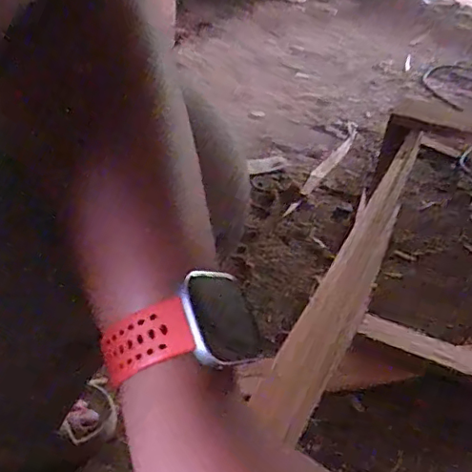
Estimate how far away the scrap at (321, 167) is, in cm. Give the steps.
Opposite edges: (354, 123), (283, 217)
True size ~ 23.8 cm
Size in the image = sqrt((354 - 283)**2 + (217 - 123)**2) = 118 px
Focal length ~ 540 px
Distance from the camera = focal length * true size / size in the image = 540 * 23.8 / 118 = 108.9 cm
